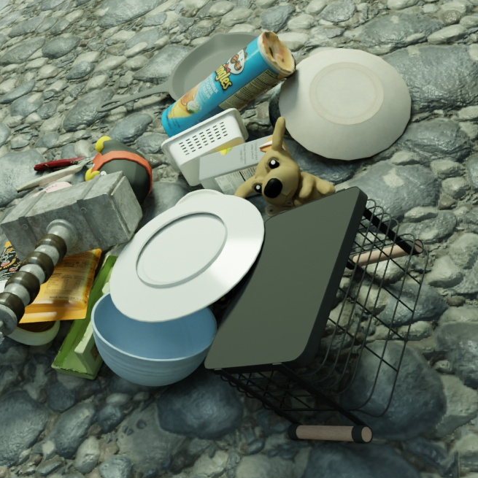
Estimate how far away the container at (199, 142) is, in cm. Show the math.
Opposite edges: (171, 165), (245, 127)
Actual size across the view ≈ 12.6 cm
Apparent size = √((245 - 171)² + (165 - 127)²) = 83 px
Focal length ≈ 670 px
Depth = focal length · actual size / apparent size = 670 · 12.6 / 83 = 101.7 cm
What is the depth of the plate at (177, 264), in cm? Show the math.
Opposite edges: (117, 308), (257, 208)
Actual size across the view ≈ 20.9 cm
Apparent size = √((257 - 117)² + (308 - 208)²) = 172 px
Depth = focal length · actual size / apparent size = 670 · 20.9 / 172 = 81.4 cm
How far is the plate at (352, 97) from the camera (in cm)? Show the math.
Opposite edges: (278, 104), (411, 104)
Actual size across the view ≈ 19.1 cm
Apparent size = 411 - 278 = 133 px
Depth = focal length · actual size / apparent size = 670 · 19.1 / 133 = 96.2 cm
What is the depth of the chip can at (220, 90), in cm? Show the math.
Opposite edges: (168, 136), (286, 45)
Actual size across the view ≈ 22.8 cm
Apparent size = √((286 - 168)² + (136 - 45)²) = 149 px
Depth = focal length · actual size / apparent size = 670 · 22.8 / 149 = 102.5 cm
